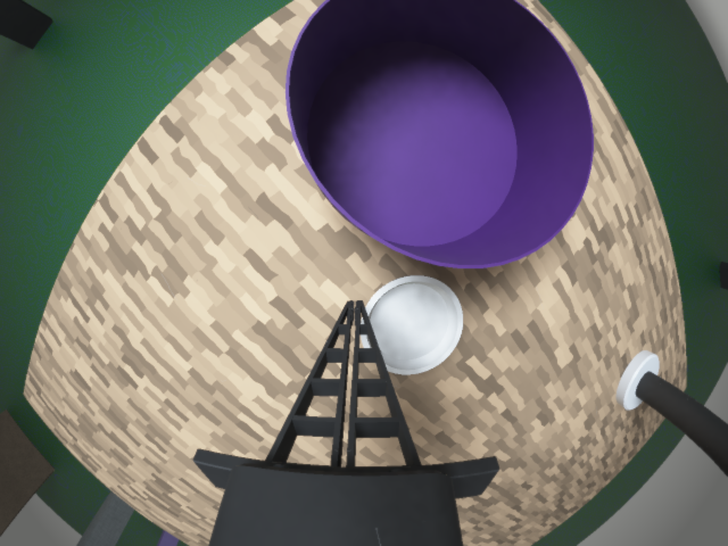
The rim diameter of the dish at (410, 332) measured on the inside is 7.3 cm.
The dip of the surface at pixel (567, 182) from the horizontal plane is 90°.
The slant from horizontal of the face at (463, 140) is 0°.
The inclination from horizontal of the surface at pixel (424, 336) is 0°.
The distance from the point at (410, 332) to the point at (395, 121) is 16.5 cm.
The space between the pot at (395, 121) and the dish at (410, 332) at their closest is 1.9 cm.
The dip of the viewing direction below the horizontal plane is 78°.
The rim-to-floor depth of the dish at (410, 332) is 1.1 cm.
